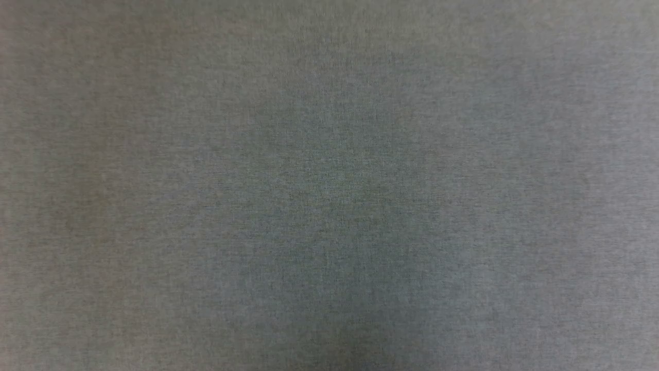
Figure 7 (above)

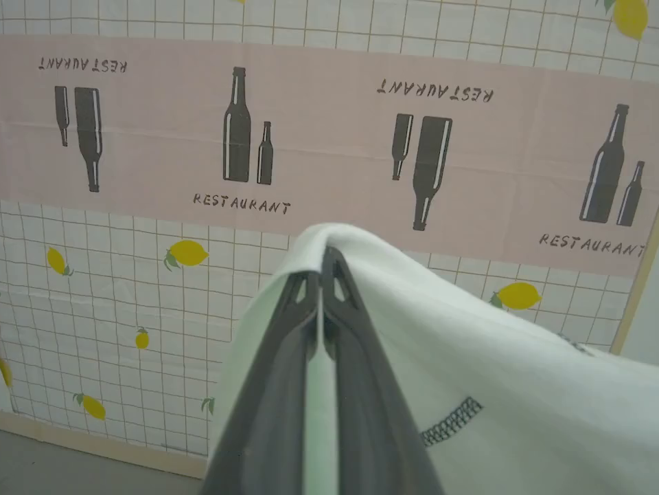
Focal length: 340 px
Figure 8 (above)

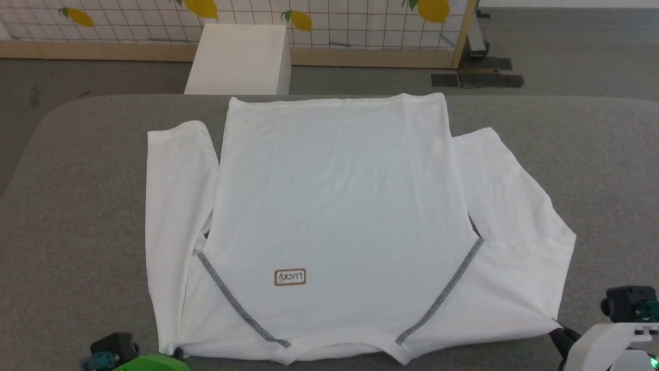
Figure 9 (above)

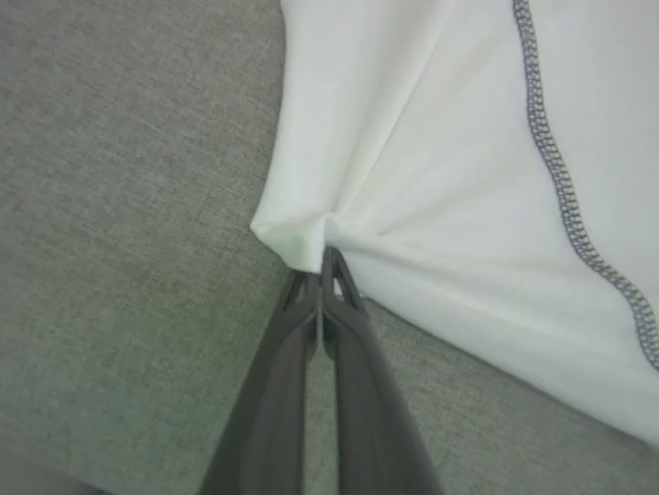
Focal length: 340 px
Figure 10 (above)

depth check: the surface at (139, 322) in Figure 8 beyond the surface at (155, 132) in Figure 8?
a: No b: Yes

b

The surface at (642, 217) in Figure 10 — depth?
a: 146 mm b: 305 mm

a

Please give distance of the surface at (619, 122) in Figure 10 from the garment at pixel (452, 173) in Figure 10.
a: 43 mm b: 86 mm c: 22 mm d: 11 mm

b

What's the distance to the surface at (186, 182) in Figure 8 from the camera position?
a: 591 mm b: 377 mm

a

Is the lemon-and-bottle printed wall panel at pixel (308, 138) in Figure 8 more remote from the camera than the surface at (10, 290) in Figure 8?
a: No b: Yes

a

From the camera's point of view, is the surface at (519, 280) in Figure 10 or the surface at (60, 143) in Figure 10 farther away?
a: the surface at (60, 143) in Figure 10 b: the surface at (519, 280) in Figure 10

b

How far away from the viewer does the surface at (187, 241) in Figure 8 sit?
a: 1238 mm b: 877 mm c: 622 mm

c

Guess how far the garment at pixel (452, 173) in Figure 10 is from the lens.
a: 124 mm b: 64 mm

a

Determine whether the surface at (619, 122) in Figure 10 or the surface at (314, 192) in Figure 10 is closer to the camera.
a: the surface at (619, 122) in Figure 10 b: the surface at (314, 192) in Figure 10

b

